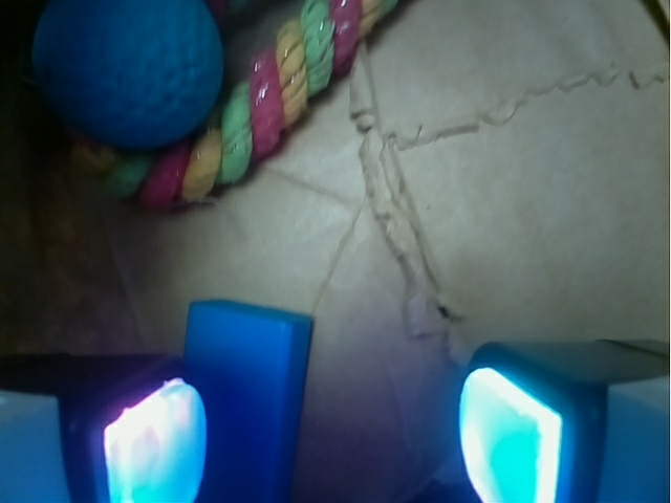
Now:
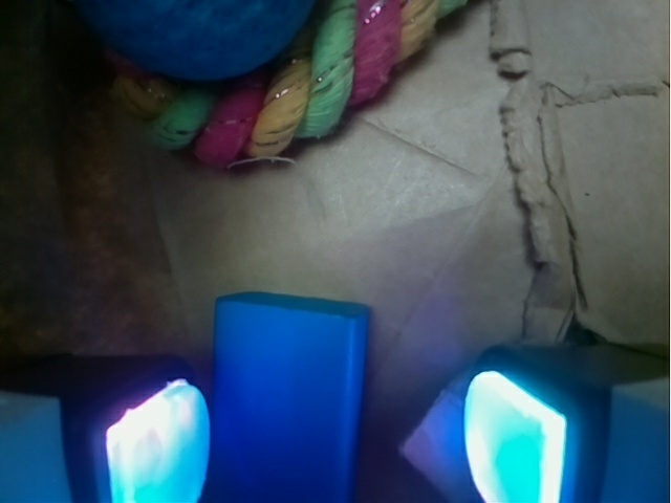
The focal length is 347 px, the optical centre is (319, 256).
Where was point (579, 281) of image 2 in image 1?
[430, 270]
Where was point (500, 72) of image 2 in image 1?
[357, 128]
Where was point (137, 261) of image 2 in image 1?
[97, 288]
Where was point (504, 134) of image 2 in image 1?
[363, 171]
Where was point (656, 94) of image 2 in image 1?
[475, 131]
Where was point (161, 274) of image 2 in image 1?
[117, 297]
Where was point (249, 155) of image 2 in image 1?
[181, 199]
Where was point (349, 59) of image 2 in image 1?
[247, 128]
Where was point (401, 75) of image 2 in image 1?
[291, 135]
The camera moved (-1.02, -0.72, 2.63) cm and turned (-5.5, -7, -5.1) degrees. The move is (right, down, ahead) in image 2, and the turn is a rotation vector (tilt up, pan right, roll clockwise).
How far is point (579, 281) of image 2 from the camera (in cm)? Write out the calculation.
Match in image 1: (430, 270)
Lens distortion: too large to triangulate
Estimated depth ≈ 6.9 cm
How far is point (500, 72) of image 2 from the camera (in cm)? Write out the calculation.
Match in image 1: (357, 128)
Lens distortion: too large to triangulate
Estimated depth ≈ 6.9 cm
